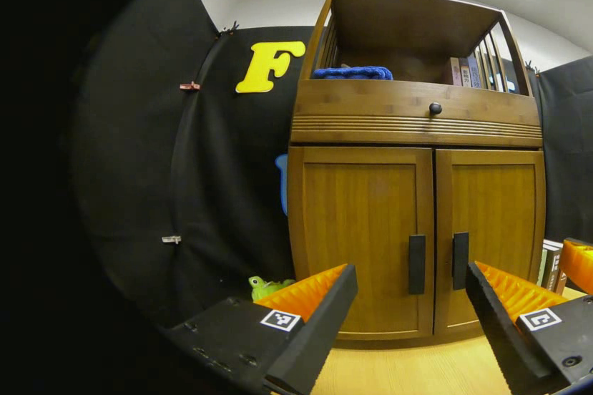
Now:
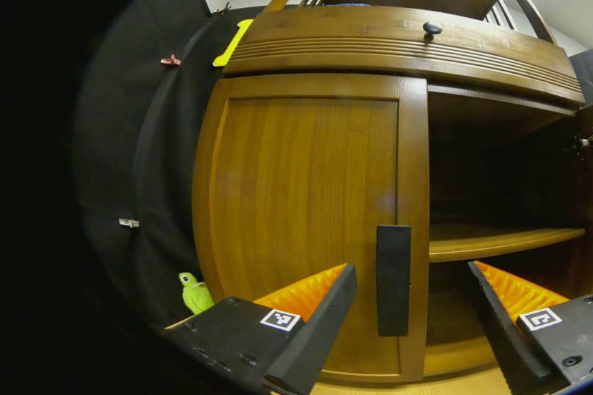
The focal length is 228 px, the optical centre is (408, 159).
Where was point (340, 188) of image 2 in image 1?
[386, 216]
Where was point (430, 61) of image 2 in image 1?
[435, 134]
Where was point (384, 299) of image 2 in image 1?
[412, 271]
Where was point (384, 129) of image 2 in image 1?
[408, 182]
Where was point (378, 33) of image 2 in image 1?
[399, 112]
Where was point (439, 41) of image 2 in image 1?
[441, 116]
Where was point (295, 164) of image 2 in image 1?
[360, 204]
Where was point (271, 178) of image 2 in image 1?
[346, 212]
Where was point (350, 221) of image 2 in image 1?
[392, 232]
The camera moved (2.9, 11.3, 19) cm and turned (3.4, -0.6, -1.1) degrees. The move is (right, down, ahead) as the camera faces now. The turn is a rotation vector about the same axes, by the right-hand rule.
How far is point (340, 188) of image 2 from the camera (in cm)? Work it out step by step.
In image 1: (386, 216)
Lens distortion: too large to triangulate
Estimated depth ≈ 22.3 cm
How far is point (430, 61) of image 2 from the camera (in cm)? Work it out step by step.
In image 1: (435, 134)
Lens distortion: too large to triangulate
Estimated depth ≈ 26.8 cm
